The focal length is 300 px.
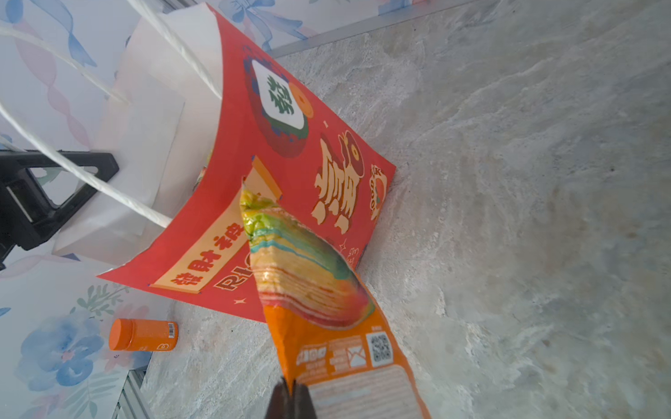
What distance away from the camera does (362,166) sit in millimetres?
292

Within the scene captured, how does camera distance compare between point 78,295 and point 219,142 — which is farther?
point 78,295

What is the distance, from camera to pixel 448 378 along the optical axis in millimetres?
283

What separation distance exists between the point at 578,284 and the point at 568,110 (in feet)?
0.467

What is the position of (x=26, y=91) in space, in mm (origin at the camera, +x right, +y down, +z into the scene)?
(-501, -181, 435)

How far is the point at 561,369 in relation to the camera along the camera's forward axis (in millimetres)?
247

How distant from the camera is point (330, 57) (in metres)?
0.518

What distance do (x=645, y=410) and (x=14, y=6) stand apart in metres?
0.833

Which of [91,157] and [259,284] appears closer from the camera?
[259,284]

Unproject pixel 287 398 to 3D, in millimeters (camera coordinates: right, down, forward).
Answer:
(-13, 48, 78)

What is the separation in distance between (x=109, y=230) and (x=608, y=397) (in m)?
0.399

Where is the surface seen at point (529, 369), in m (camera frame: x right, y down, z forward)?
(0.150, 0.120, 0.257)

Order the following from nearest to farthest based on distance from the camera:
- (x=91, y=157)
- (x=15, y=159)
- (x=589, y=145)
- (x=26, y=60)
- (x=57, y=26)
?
(x=15, y=159) < (x=91, y=157) < (x=589, y=145) < (x=26, y=60) < (x=57, y=26)

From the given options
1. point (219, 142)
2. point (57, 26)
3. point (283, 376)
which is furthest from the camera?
point (57, 26)

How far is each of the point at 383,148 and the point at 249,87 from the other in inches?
10.50

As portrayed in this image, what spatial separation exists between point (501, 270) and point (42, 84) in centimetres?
69.6

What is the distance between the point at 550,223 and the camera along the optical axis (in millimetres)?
282

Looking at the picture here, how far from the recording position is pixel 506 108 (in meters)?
0.333

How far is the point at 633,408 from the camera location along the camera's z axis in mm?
223

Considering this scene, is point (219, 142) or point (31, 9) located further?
point (31, 9)

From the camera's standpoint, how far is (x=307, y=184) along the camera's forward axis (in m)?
0.203

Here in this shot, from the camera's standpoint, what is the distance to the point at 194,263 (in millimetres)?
157

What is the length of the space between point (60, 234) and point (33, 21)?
1.483 feet
